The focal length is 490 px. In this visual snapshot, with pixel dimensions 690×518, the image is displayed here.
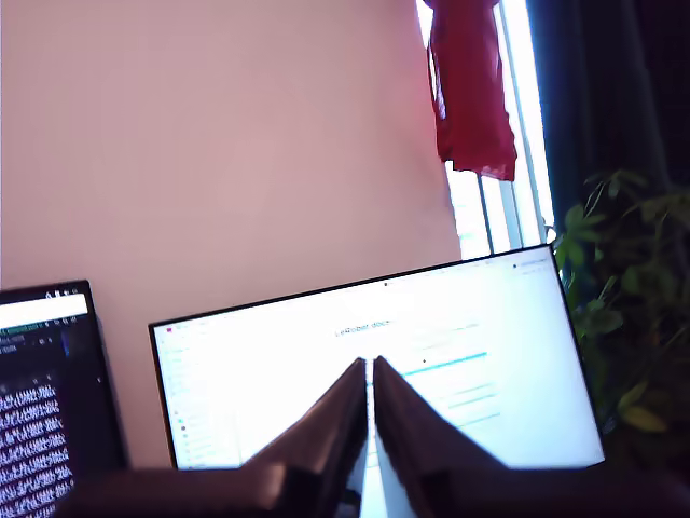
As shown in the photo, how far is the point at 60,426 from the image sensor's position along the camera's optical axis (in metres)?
0.52

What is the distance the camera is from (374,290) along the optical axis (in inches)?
24.14

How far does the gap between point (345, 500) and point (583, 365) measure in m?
0.69

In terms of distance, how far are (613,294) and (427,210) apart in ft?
1.13

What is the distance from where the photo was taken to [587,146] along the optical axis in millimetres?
809

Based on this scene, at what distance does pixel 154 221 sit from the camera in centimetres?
62.8

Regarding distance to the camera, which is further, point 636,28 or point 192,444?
point 636,28

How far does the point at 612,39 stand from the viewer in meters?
0.81

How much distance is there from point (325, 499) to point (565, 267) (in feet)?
2.77

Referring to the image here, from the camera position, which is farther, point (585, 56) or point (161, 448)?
point (585, 56)

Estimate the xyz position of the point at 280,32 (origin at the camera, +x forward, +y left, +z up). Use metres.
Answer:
(0.701, 0.110, 0.338)

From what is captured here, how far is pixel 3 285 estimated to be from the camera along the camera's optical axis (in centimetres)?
56.2

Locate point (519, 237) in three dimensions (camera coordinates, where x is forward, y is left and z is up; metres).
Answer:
(0.853, -0.282, 0.054)

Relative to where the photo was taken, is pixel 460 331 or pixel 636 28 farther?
pixel 636 28

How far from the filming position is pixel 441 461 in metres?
0.08

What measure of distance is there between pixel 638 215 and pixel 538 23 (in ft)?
1.22

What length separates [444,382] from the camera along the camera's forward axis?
62.8 centimetres

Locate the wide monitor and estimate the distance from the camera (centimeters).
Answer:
[442,335], 63.3 centimeters
